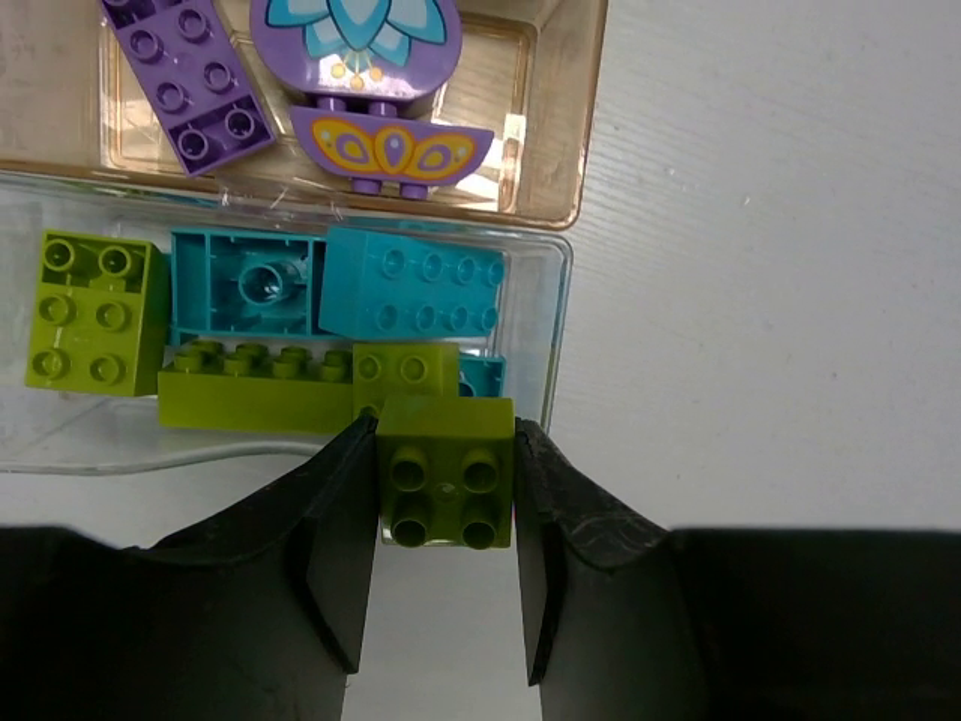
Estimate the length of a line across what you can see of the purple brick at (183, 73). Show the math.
Physical size ≈ 3.2 cm
Edge pixels: (142, 93), (235, 49)
Size in the image = √((235 − 142)² + (93 − 49)²) = 103 px
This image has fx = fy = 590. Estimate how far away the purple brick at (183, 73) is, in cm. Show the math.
Depth = focal length × physical size ÷ size in the image = 590 × 3.2 ÷ 103 = 18.3 cm
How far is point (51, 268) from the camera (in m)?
0.169
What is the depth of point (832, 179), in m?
0.242
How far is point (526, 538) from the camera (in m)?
0.108
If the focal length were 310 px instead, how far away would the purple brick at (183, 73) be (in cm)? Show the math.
Depth = focal length × physical size ÷ size in the image = 310 × 3.2 ÷ 103 = 9.6 cm
